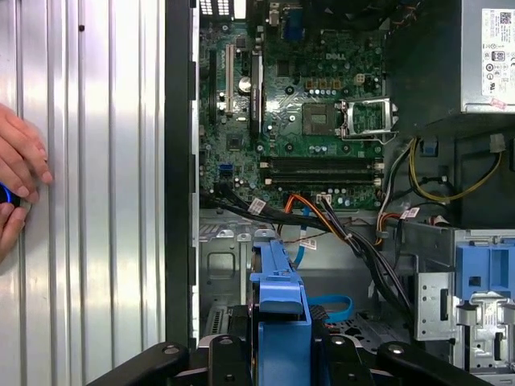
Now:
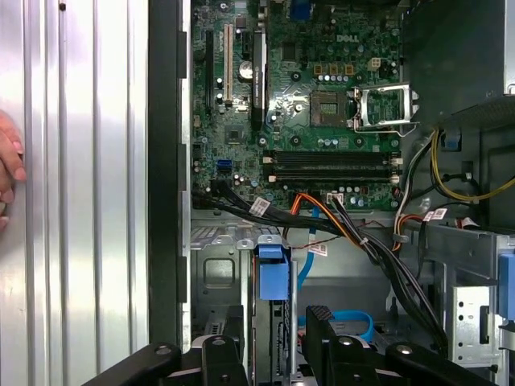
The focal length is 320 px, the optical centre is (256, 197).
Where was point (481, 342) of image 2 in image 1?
[441, 319]
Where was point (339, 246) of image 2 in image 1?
[327, 241]
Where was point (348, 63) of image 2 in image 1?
[335, 79]
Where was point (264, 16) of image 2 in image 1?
[261, 40]
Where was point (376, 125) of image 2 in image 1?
[361, 134]
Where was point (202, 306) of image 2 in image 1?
[206, 295]
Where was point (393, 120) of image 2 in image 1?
[376, 129]
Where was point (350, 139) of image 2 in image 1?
[338, 146]
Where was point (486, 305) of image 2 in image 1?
[445, 288]
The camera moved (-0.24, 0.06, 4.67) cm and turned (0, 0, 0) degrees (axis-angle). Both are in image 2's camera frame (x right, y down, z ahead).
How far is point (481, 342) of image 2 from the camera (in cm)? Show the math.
Same point in image 1: (441, 319)
Lens distortion: small
With the camera's turn undone = (441, 319) rotated by (0, 0, 0) degrees = (441, 319)
Shift in x = 441 - 481 = -40 px
Pixels from centre = 441 - 256 = 185 px
Depth = (focal length * move right - pixels from centre * move ahead) / shift = (320 * (-0.24) - 185 * 4.67) / (-40) = (-76.8 - 863.95) / (-40) = -940.75 / (-40) = 23.5 cm
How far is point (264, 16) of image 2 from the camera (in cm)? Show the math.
Same point in image 1: (261, 40)
Lens distortion: small
With the camera's turn undone = (261, 40) rotated by (0, 0, 0) degrees = (261, 40)
Shift in y = 40 - 16 = 24 px
Pixels from centre = 40 - 197 = -157 px
Depth = (focal length * move down - pixels from centre * move ahead) / shift = (320 * 0.06 - (-157) * 4.67) / 24 = (19.2 - (-733.19)) / 24 = 752.39 / 24 = 31.3 cm
